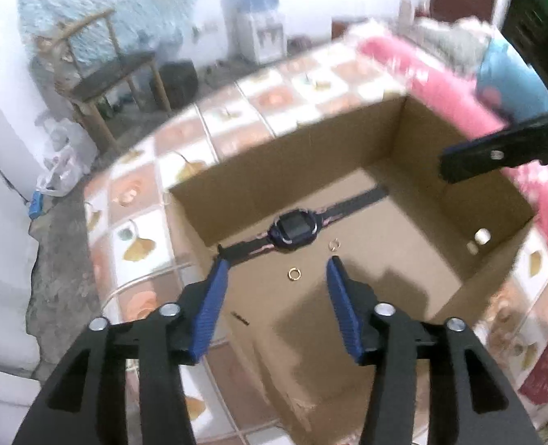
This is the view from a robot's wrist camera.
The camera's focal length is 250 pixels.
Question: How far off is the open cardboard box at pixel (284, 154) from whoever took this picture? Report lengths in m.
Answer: 0.237 m

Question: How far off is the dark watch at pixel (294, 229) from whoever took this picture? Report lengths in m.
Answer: 0.276 m

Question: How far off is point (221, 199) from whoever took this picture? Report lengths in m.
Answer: 0.236 m

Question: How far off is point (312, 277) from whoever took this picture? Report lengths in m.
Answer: 0.262 m

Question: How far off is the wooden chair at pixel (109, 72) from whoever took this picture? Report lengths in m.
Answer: 0.796 m

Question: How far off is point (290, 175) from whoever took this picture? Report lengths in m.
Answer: 0.264 m

